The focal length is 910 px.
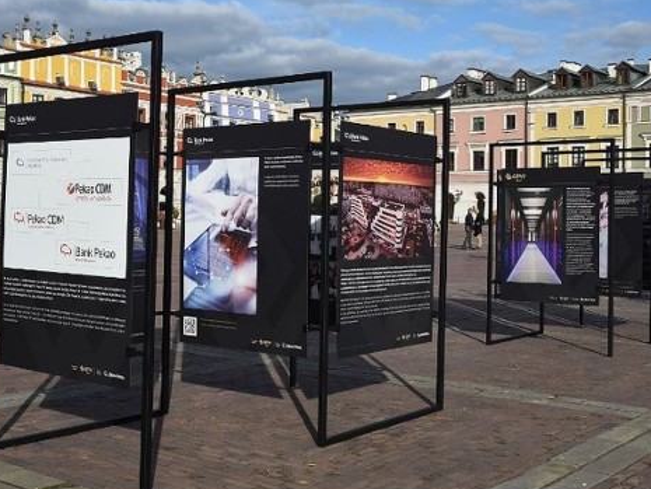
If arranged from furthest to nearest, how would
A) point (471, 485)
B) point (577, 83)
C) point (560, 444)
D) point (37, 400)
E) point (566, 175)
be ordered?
point (577, 83), point (566, 175), point (37, 400), point (560, 444), point (471, 485)

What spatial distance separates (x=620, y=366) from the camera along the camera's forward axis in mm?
10226

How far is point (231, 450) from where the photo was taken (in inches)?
250

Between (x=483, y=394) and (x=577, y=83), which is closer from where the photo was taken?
(x=483, y=394)

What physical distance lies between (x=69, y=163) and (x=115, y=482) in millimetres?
1991

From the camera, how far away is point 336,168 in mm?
6701

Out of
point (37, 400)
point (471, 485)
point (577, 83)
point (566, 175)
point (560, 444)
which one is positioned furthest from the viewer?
point (577, 83)

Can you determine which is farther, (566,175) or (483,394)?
(566,175)

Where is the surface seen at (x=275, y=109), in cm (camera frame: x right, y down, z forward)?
(-54, -145, 985)

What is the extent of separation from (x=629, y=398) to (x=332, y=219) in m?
3.42

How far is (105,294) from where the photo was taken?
554 cm

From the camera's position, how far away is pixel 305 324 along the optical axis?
21.6 feet

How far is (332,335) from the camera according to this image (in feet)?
43.1

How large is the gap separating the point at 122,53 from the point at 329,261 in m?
75.3

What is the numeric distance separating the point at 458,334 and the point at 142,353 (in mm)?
8094

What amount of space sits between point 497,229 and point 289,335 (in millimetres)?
6011

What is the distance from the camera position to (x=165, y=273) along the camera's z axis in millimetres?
6787

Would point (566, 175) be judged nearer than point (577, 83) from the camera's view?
Yes

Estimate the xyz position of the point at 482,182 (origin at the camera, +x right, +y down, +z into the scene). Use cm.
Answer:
(1340, -526, 7771)

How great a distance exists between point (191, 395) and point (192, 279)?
4.59ft

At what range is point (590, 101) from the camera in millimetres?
74633

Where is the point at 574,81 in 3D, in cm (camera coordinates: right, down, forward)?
(2102, -1369, 7642)

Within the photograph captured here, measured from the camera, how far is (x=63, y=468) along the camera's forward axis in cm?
586
